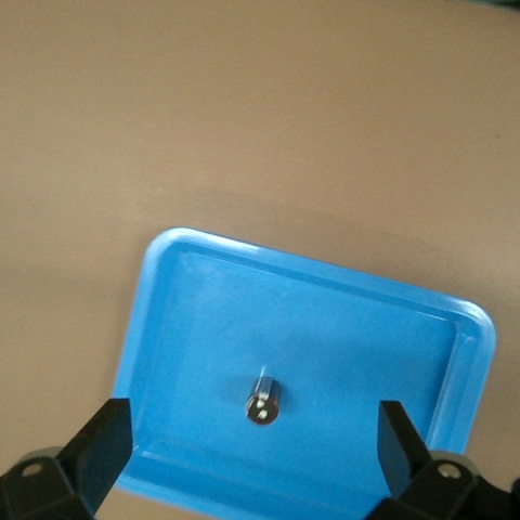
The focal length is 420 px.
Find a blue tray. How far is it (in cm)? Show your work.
Location: (228, 311)
Edges: (123, 353), (467, 439)
Apparent size = √((467 − 123)² + (439 − 353)²) = 355 px
Physical size ≈ 33.0 cm
Distance = focal length × physical size / apparent size = 420 × 33.0 / 355 = 39.0 cm
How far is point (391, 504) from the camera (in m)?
0.085
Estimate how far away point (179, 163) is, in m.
0.412
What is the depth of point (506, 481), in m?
0.416
